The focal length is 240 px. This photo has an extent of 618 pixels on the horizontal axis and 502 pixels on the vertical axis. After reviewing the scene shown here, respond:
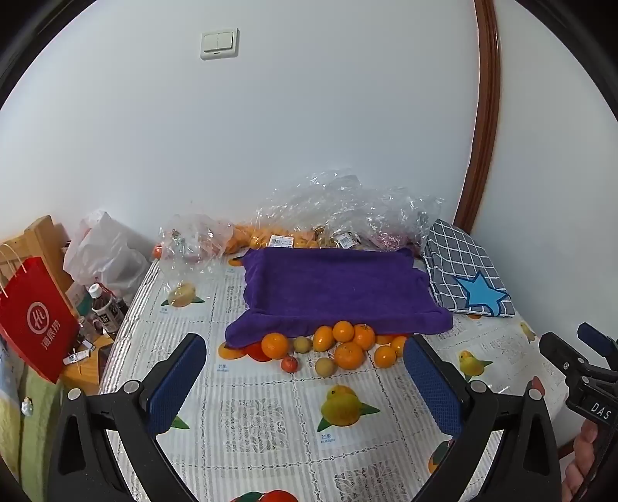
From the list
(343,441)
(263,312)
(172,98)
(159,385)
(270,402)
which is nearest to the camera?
(159,385)

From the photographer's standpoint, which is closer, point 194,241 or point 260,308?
point 260,308

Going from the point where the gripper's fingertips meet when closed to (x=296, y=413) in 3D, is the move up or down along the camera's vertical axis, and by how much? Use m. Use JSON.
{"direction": "down", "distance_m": 0.151}

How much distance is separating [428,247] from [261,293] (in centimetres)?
43.2

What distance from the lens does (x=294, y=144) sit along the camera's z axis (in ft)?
1.77

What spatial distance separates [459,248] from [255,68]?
0.70m

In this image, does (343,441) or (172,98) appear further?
(172,98)

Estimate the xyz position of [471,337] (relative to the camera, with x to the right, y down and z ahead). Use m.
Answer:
(0.324, 0.139, 0.368)

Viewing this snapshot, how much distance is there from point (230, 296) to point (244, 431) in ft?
0.84

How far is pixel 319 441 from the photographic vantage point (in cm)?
22.8

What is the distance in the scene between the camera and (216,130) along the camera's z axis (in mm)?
482

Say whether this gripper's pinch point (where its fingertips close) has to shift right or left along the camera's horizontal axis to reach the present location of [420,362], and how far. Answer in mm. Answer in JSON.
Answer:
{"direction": "right", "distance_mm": 50}

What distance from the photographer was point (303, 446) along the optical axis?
0.22 meters

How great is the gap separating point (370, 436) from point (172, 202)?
0.67 m

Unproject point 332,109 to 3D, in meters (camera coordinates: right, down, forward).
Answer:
(0.066, -0.393, 0.499)

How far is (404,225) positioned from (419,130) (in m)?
0.30

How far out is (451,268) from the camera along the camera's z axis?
521 millimetres

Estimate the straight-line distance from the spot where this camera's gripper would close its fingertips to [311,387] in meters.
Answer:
0.21

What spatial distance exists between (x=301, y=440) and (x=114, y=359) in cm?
31.6

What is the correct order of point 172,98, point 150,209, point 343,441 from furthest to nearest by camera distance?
point 150,209
point 172,98
point 343,441

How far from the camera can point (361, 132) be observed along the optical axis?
0.54 metres

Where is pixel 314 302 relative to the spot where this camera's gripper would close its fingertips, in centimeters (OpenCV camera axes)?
(1.7, 3.1, 30.3)

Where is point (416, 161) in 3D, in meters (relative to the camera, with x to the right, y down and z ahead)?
(0.332, -0.316, 0.608)

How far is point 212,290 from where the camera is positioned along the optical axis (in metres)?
0.44

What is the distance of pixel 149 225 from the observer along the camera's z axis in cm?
58.0

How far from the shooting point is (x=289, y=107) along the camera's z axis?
48.2 centimetres

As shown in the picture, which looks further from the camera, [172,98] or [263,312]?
[172,98]
